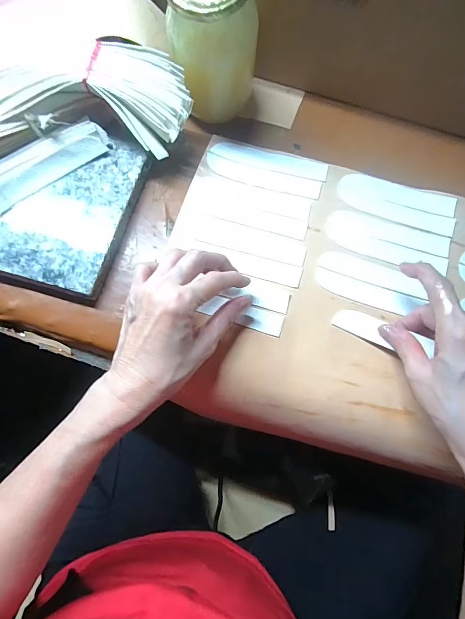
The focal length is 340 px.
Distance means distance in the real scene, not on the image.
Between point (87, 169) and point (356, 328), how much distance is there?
1.002 feet

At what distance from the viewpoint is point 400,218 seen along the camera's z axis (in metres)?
0.35

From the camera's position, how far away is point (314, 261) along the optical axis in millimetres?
339

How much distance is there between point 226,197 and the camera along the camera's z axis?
35.8 centimetres

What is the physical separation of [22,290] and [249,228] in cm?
22.7

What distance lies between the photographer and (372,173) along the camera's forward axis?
373mm

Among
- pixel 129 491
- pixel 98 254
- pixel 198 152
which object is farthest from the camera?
pixel 129 491

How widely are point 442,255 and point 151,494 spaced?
1.480ft

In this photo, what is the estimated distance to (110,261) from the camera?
1.077 feet

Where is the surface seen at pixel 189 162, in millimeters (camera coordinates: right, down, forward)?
(-45, -156, 363)

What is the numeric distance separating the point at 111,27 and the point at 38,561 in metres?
0.46

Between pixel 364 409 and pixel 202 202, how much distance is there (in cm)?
25.0

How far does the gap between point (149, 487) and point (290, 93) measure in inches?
20.30

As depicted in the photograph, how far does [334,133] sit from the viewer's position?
375 mm

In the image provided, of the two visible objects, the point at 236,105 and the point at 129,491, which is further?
the point at 129,491

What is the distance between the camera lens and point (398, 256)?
0.34 meters

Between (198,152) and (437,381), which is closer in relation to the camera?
(437,381)

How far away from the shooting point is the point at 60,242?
12.70 inches

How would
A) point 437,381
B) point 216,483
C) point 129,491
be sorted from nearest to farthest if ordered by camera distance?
point 437,381, point 129,491, point 216,483

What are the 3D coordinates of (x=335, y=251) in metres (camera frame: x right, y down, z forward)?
(0.103, -0.058, 0.343)

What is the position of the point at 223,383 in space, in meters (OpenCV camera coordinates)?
(-0.008, 0.067, 0.312)

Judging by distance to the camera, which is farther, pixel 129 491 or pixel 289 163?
pixel 129 491

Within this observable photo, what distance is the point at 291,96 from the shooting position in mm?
391
